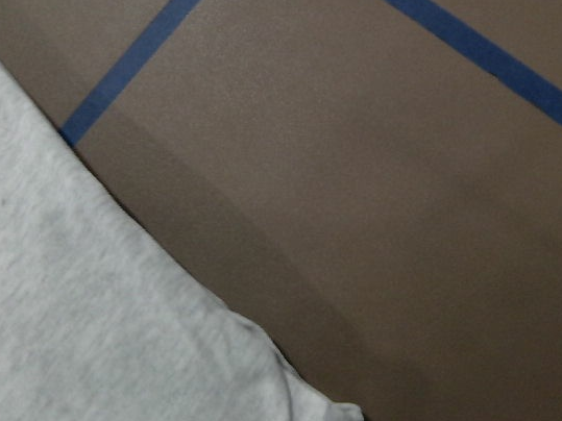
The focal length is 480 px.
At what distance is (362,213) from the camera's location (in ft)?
0.557

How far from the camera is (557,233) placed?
0.516ft

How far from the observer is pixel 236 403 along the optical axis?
0.162 m

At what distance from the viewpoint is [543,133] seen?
16.3cm

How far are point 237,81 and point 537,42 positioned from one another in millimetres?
109

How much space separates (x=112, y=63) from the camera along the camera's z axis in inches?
7.71

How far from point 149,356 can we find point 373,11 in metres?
0.150

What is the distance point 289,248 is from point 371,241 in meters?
0.029

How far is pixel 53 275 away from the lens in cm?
18.0

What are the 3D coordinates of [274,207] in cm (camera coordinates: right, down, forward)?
(-0.2, -0.1, 17.6)

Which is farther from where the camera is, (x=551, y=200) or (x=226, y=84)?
(x=226, y=84)

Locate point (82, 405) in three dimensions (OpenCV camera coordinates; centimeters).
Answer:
(-7.0, 6.9, 17.2)

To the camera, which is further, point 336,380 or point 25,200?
point 25,200

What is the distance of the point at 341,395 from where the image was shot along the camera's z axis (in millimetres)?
162

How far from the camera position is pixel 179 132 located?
0.186 meters

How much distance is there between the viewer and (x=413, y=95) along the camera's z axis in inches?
6.79

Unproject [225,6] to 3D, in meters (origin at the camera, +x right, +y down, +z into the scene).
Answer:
(-0.022, -0.081, 0.190)

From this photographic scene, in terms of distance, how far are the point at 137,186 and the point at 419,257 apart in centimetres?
10.8

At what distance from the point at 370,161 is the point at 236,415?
0.098 metres

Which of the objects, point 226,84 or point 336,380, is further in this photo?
point 226,84

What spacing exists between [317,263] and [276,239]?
0.017 m
